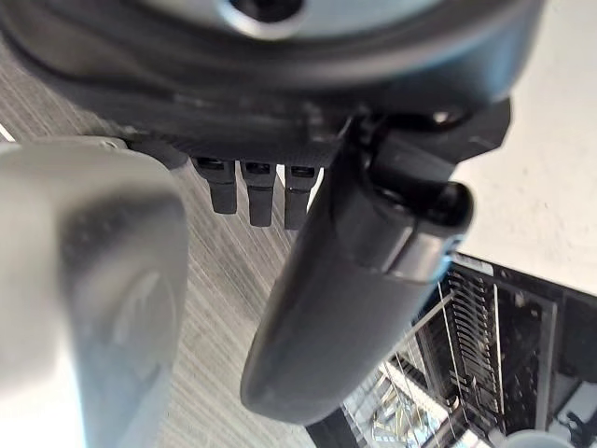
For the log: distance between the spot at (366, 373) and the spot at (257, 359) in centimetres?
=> Somewhere around 3.1 centimetres.
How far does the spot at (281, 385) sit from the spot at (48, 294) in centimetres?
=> Roughly 6.4 centimetres.
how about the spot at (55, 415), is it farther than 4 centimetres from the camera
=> Yes.
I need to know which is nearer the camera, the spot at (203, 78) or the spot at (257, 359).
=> The spot at (203, 78) is the nearer one.
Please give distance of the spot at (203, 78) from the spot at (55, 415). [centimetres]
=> Somewhere around 8.3 centimetres.
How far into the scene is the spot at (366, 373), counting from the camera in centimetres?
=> Maybe 7.1 centimetres.
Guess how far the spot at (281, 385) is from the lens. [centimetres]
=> 7.6 centimetres or so.
